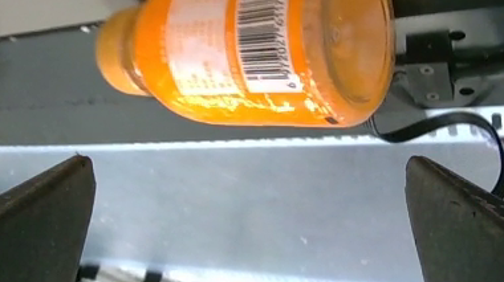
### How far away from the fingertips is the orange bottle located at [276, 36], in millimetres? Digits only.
38

